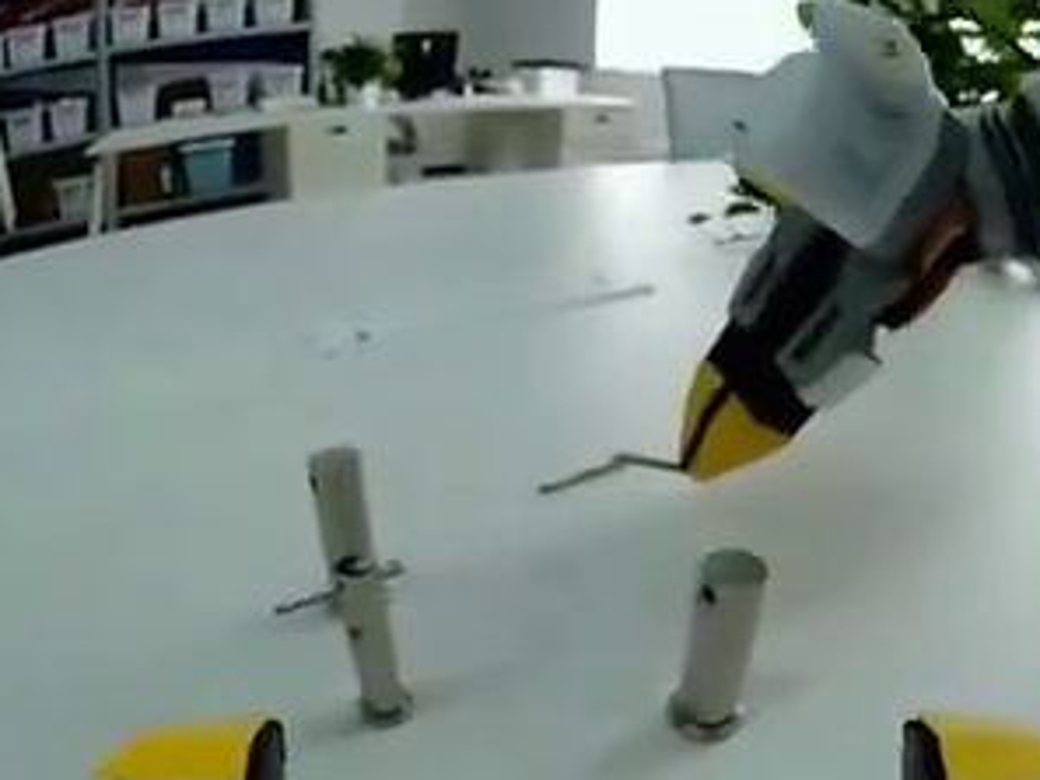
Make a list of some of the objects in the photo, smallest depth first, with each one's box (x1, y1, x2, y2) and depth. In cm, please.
silver metal cylinder: [333, 556, 413, 728], 19.7 cm
silver metal cylinder: [669, 549, 770, 742], 21.7 cm
white desk: [88, 94, 634, 234], 261.2 cm
green potted plant: [319, 35, 399, 105], 301.5 cm
white storage bin: [4, 21, 46, 70], 342.5 cm
white storage bin: [0, 105, 46, 157], 364.5 cm
white storage bin: [109, 3, 151, 49], 372.1 cm
white storage bin: [46, 94, 91, 143], 378.0 cm
white storage bin: [116, 80, 158, 129], 399.2 cm
white storage bin: [252, 66, 305, 105], 438.2 cm

